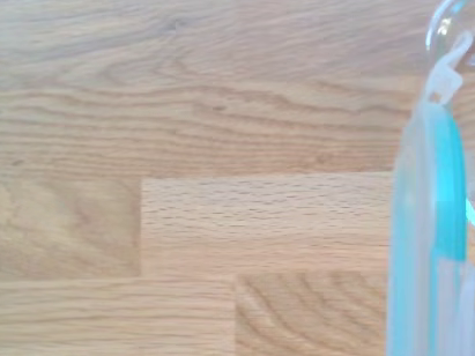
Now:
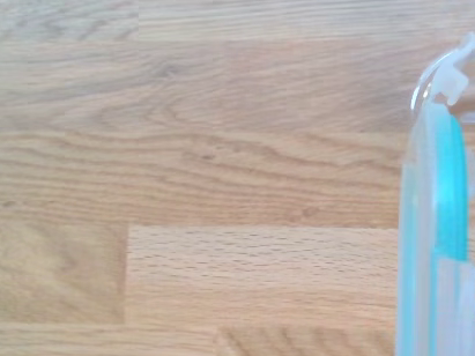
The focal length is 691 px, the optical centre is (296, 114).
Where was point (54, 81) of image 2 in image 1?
[60, 38]
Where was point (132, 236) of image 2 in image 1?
[145, 189]
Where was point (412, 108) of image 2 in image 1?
[426, 49]
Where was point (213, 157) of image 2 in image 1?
[224, 108]
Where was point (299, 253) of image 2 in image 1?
[315, 200]
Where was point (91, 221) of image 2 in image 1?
[103, 176]
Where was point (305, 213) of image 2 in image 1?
[319, 159]
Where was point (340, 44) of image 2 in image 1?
out of view
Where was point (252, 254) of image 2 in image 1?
[268, 203]
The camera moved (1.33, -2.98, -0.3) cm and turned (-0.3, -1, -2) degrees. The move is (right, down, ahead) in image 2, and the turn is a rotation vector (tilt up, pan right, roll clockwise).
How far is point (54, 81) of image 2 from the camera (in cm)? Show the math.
Match in image 1: (60, 38)
Lens distortion: small
Without the rotation = (60, 38) rotated by (0.3, 1, 2) degrees = (76, 27)
Disparity in y = 27 - 81 = -54 px
Pixels from centre = 27 - 114 = -87 px
Depth = (focal length * move down - pixels from centre * move ahead) / disparity = (691 * (-2.98) - (-87) * (-0.3)) / (-54) = (-2059.18 - 26.1) / (-54) = -2085.28 / (-54) = 38.6 cm
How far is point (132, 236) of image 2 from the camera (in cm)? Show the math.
Match in image 1: (145, 189)
Lens distortion: small
Without the rotation = (145, 189) rotated by (0.3, 1, 2) degrees = (155, 180)
Disparity in y = 180 - 236 = -56 px
Pixels from centre = 180 - 114 = 66 px
Depth = (focal length * move down - pixels from centre * move ahead) / disparity = (691 * (-2.98) - 66 * (-0.3)) / (-56) = (-2059.18 - (-19.8)) / (-56) = -2039.38 / (-56) = 36.4 cm
